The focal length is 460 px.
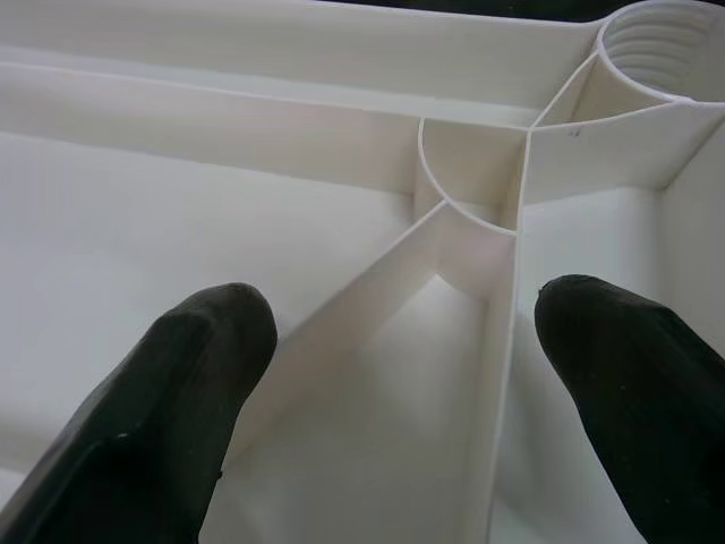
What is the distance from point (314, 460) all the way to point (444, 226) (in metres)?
0.068

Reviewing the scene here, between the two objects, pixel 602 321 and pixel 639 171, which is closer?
pixel 602 321

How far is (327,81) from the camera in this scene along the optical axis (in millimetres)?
180

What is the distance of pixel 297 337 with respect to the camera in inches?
4.21

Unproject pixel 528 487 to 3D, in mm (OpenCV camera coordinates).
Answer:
(34, 45, 94)

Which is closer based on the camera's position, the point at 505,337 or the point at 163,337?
the point at 163,337

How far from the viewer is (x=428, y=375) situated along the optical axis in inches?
4.70

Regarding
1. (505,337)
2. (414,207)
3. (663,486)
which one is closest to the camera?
(663,486)

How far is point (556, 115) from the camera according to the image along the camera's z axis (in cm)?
15.0

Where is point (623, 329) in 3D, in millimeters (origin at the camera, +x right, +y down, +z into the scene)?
(41, 9, 72)

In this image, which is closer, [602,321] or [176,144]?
[602,321]

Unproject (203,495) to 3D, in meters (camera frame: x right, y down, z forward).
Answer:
(-0.026, 0.035, 0.069)

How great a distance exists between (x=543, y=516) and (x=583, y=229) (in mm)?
85

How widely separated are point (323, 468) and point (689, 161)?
13.8 cm

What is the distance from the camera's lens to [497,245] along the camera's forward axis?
117mm

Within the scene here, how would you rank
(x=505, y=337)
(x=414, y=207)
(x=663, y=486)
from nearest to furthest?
(x=663, y=486), (x=505, y=337), (x=414, y=207)

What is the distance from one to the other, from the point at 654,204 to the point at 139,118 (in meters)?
0.178

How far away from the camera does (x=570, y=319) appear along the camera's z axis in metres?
0.089

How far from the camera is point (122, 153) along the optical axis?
177mm

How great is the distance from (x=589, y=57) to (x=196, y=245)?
0.141 metres

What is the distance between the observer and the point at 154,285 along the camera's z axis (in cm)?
13.9

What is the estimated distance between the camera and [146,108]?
0.522 feet

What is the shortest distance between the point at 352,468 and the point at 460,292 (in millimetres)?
57
